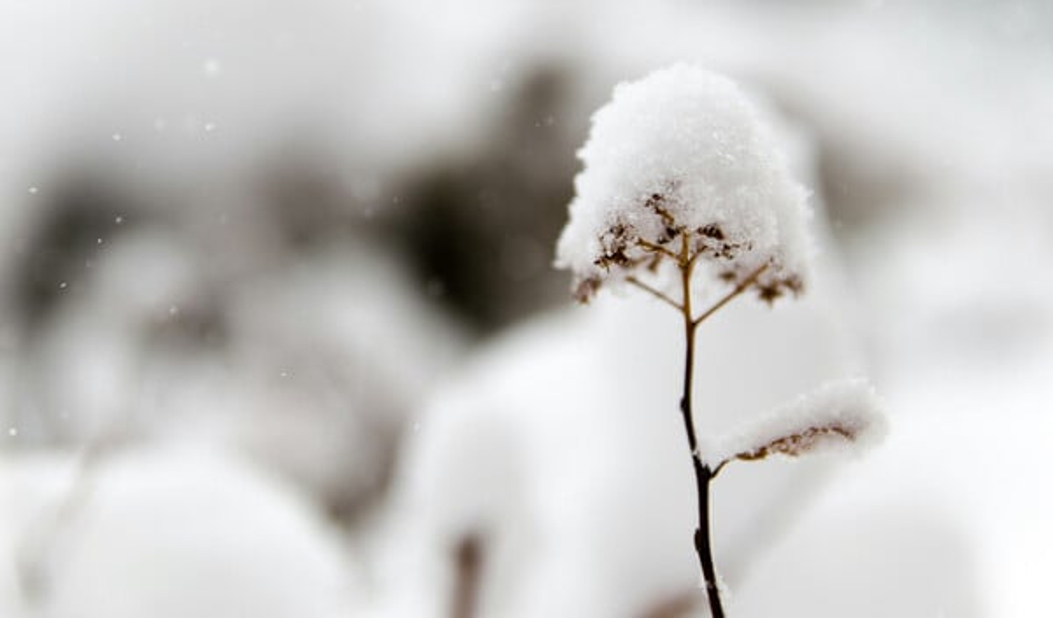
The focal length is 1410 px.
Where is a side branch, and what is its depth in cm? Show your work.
Pixel: (730, 295)
Edge pixels: (694, 325), (767, 264)
Apparent size = √((767 - 694)² + (325 - 264)²) = 95 px
Actual size ≈ 2.1 cm
Distance from the camera = focal length × actual size / apparent size = 1410 × 2.1 / 95 = 31.2 cm
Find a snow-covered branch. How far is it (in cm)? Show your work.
Pixel: (806, 425)
Edge pixels: (701, 455), (880, 404)
Apparent size = √((880 - 701)² + (455 - 404)²) = 186 px
Actual size ≈ 3.7 cm
Distance from the camera = focal length × actual size / apparent size = 1410 × 3.7 / 186 = 28.0 cm
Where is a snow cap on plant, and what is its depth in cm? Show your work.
Pixel: (685, 188)
Edge pixels: (578, 155), (804, 222)
Apparent size = √((804 - 578)² + (222 - 155)²) = 236 px
Actual size ≈ 5.0 cm
Distance from the camera = focal length × actual size / apparent size = 1410 × 5.0 / 236 = 29.9 cm
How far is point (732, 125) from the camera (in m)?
0.305
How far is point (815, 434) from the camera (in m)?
0.277
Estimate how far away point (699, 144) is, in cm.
30.0
